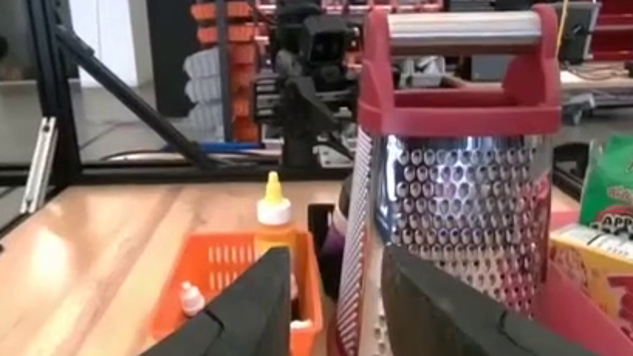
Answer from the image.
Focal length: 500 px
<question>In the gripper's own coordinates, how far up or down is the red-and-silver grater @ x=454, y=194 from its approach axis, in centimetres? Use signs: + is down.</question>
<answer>5</answer>
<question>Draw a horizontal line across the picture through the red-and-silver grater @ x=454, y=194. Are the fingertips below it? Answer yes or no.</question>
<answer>yes</answer>
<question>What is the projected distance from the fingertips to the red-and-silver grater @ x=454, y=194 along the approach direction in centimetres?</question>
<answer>17</answer>
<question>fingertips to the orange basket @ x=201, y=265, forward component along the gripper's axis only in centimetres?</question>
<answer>30</answer>
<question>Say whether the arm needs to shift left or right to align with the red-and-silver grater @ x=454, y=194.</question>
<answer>right</answer>
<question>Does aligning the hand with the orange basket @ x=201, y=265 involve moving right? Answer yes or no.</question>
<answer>no</answer>
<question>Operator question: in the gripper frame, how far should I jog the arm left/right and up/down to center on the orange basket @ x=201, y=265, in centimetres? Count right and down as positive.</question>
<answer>-9, 17</answer>
